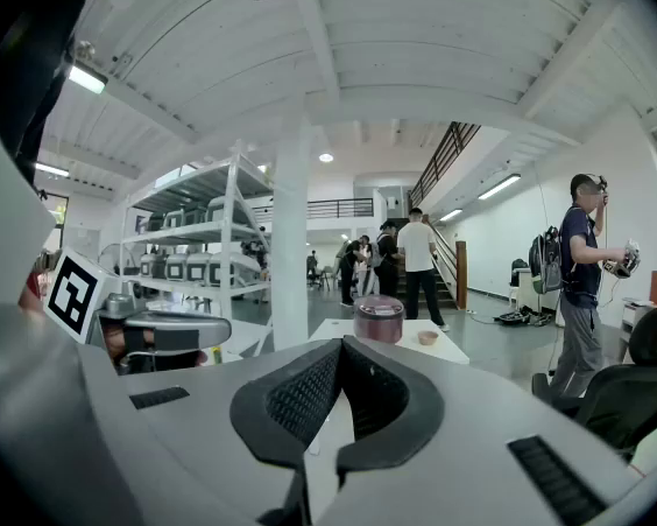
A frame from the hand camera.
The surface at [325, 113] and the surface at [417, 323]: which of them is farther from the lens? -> The surface at [325, 113] is the more distant one.
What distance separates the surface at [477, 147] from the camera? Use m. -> 1.79 m from the camera.
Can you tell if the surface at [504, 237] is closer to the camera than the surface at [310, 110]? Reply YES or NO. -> NO
